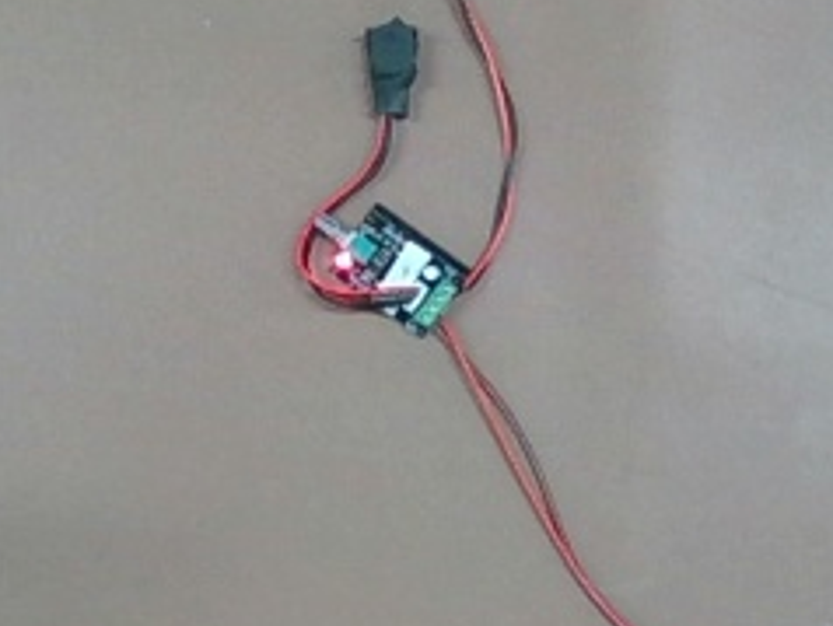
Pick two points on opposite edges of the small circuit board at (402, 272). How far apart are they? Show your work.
True size ≈ 5.1 cm
Edges: (348, 234), (447, 305)
Size in pixels = √((447 - 348)² + (305 - 234)²) = 122 px
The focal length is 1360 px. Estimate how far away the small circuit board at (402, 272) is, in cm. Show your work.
Depth = focal length × true size / size in pixels = 1360 × 5.1 / 122 = 56.9 cm
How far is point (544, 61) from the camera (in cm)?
56.8
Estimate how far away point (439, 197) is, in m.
0.572
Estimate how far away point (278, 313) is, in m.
0.575
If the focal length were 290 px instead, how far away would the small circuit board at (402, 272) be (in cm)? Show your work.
Depth = focal length × true size / size in pixels = 290 × 5.1 / 122 = 12.1 cm
